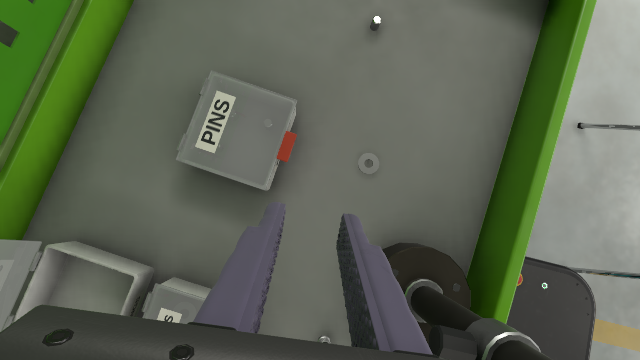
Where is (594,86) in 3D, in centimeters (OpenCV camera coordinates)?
(120.0, -40.9, 137.9)

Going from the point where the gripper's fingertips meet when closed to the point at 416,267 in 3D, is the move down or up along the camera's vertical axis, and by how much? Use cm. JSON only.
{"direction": "down", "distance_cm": 5.5}

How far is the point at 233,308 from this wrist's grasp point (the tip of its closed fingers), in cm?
11.4

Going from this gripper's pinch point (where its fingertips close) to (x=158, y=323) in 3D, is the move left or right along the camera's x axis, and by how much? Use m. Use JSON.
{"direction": "left", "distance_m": 0.030}

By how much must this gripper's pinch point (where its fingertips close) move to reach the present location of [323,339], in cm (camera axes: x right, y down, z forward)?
(0.9, 13.4, 11.7)

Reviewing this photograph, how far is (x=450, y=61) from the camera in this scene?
0.374 metres

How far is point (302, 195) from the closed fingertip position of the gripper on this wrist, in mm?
143

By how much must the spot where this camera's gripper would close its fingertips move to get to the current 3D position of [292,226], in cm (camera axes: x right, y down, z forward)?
(-2.4, 2.1, 13.8)

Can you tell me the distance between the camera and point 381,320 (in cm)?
10.3

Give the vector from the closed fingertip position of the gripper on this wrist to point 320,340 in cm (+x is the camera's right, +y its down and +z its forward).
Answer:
(0.6, 13.4, 11.6)

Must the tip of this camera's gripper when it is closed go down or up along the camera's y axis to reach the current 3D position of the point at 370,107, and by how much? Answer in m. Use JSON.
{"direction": "up", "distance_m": 0.113}

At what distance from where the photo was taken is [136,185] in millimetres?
338

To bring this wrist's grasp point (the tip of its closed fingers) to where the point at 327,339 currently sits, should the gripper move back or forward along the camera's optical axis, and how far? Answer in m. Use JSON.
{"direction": "forward", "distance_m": 0.120}

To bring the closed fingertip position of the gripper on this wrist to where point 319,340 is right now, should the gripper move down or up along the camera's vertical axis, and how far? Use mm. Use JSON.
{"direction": "down", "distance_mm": 136}

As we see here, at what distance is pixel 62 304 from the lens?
320 millimetres

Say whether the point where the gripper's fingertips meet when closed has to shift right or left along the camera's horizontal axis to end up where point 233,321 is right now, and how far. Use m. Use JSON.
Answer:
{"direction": "left", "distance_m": 0.019}

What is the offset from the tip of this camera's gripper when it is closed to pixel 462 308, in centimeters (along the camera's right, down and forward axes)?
(10.9, 6.4, 2.3)
